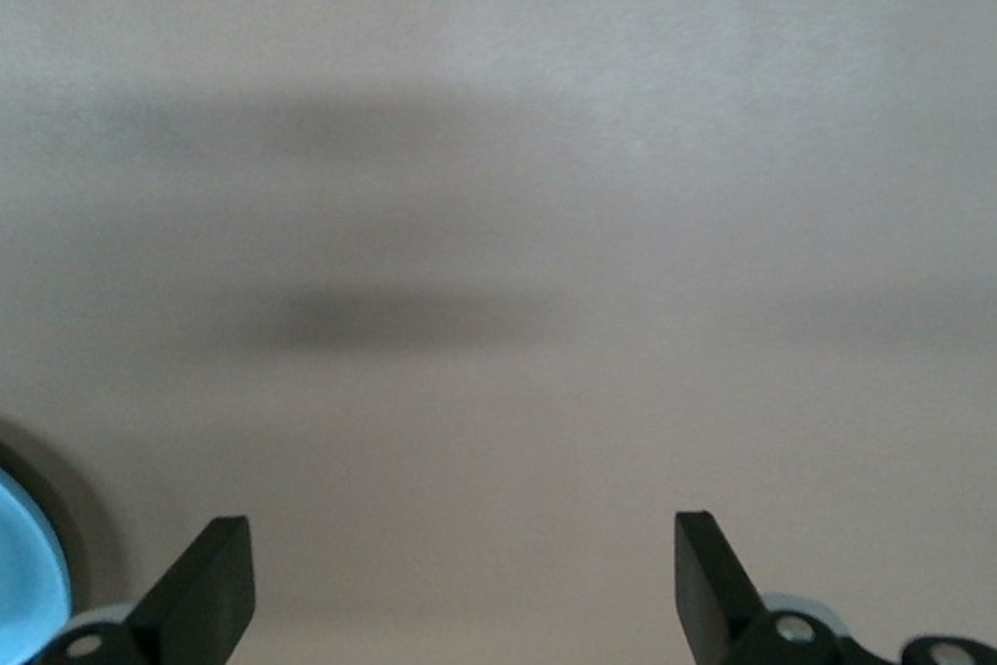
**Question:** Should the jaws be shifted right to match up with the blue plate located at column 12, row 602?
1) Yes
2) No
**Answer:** 2)

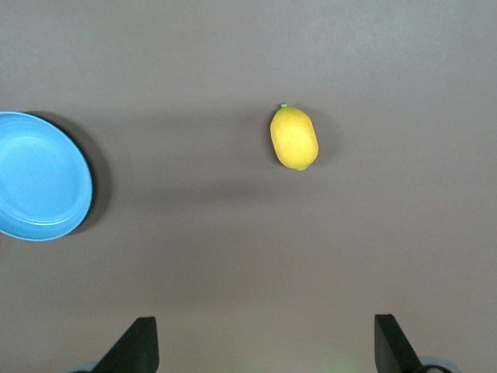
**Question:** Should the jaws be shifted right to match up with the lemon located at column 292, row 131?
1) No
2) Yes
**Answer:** 2)

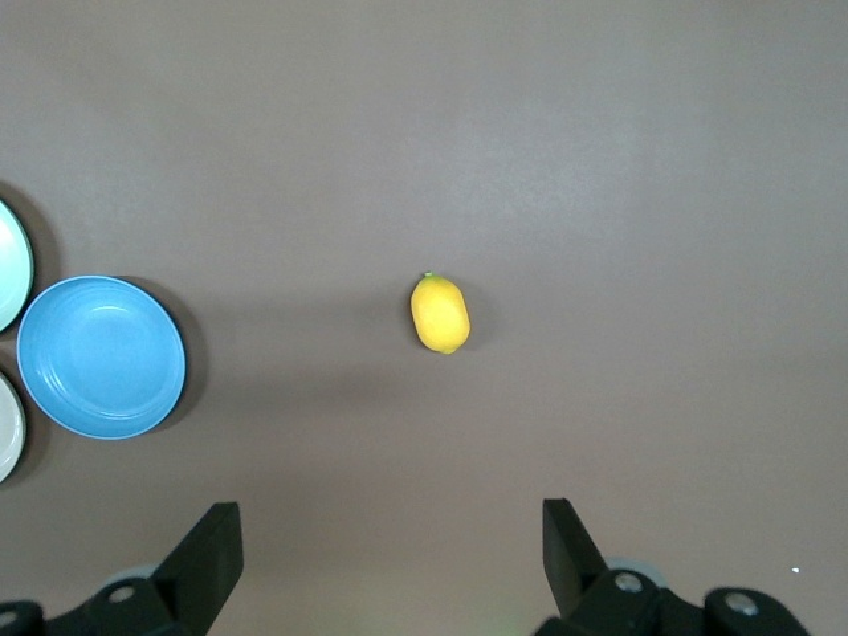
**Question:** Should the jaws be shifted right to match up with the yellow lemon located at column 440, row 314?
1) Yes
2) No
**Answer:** 1)

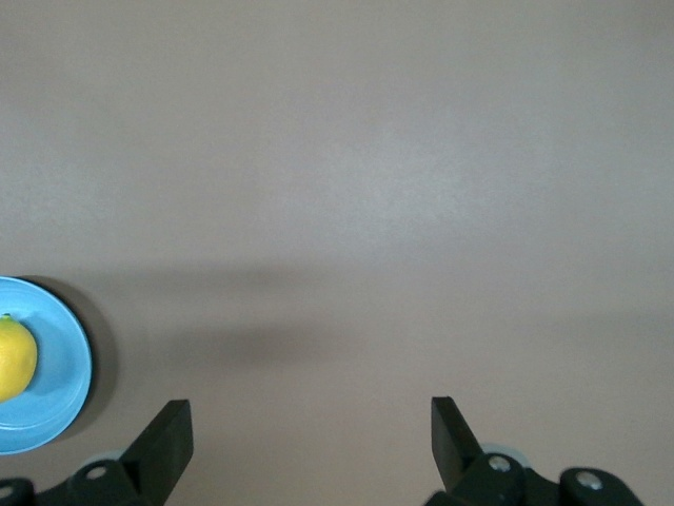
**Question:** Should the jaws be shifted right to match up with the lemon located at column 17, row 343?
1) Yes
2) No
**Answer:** 2)

